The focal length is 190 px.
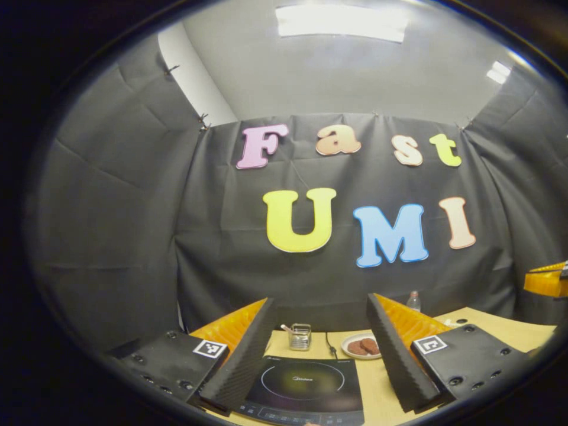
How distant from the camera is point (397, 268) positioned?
2.336 feet

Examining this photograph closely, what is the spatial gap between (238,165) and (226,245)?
52.0 cm

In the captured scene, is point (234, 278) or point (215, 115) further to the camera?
point (215, 115)

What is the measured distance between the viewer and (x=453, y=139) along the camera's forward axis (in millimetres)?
863

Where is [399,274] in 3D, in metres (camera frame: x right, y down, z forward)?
(0.517, 0.325, 0.700)

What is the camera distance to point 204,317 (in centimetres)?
81.7

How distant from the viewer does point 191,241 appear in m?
0.919

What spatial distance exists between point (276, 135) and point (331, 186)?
1.811 ft

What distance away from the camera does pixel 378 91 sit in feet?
6.140

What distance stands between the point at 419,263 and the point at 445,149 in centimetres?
90.4

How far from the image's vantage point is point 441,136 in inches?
35.41

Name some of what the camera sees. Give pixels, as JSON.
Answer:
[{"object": "pale wooden bench", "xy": [504, 332]}]

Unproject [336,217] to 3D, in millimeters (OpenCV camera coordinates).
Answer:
(242, 23, 853)

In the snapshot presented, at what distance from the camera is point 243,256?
0.862 meters

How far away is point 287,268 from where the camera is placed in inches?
32.10

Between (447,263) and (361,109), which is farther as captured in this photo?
(361,109)

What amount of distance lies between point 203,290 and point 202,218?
43.7 cm

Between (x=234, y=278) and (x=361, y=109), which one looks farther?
(x=361, y=109)
